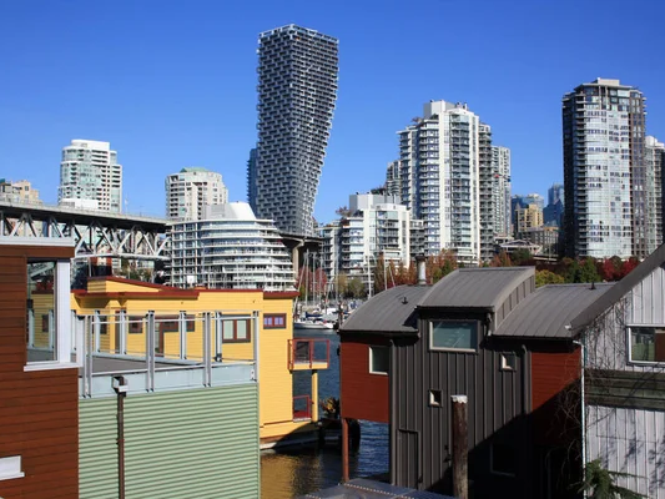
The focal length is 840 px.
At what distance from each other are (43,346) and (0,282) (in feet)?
12.9

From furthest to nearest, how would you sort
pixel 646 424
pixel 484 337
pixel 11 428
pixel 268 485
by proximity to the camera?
pixel 268 485
pixel 484 337
pixel 646 424
pixel 11 428

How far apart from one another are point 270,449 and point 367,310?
1133cm

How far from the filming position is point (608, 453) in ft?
62.9

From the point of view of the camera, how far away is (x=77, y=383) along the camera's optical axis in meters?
15.0

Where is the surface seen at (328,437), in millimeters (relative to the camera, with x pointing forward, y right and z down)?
(38971, -171, 8663)

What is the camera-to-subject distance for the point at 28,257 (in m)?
14.3

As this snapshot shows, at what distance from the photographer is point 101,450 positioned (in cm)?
1562

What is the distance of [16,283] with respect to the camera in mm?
14192

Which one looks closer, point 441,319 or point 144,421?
point 144,421

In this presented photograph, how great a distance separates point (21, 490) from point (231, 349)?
2114 cm

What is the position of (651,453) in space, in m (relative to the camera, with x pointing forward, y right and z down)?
(18.33, 6.95, 4.44)

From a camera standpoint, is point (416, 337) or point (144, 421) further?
point (416, 337)

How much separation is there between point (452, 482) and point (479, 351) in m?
3.70

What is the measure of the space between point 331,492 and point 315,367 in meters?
24.2

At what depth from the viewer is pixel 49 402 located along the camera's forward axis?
572 inches

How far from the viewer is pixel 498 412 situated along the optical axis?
23385 mm

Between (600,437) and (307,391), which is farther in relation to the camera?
(307,391)

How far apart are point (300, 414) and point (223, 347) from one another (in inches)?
277

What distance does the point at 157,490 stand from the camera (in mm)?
16387

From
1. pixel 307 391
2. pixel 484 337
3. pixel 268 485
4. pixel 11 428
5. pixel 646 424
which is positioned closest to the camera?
pixel 11 428

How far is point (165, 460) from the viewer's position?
16.6 m

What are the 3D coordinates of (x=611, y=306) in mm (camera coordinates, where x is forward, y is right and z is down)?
(19074, 6328, 1286)
